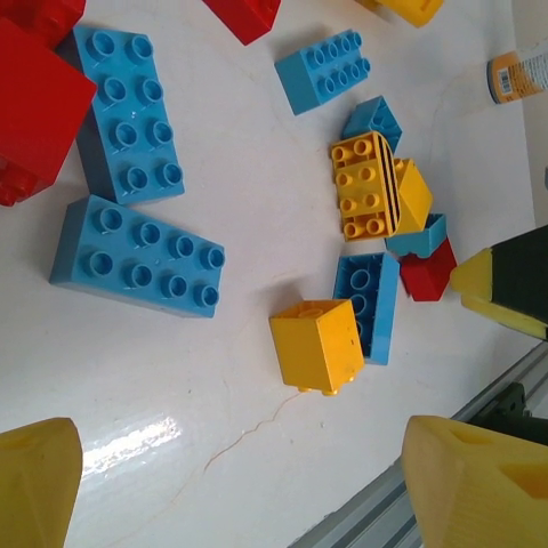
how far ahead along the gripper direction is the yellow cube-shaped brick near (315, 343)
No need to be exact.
Close to 11 cm.
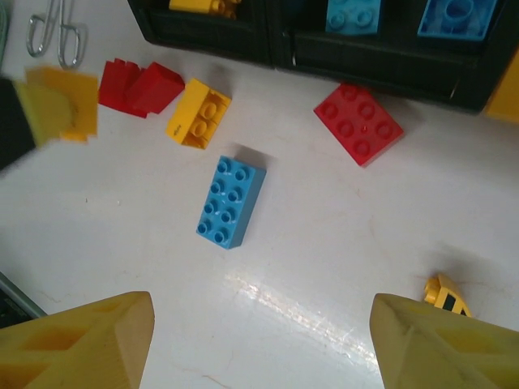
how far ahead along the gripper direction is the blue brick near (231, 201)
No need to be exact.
Close to 13 cm.
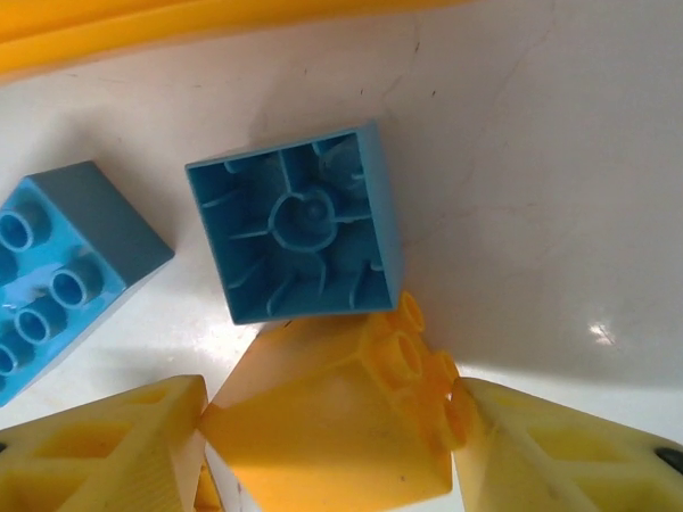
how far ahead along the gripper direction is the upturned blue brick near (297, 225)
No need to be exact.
Close to 1 cm.
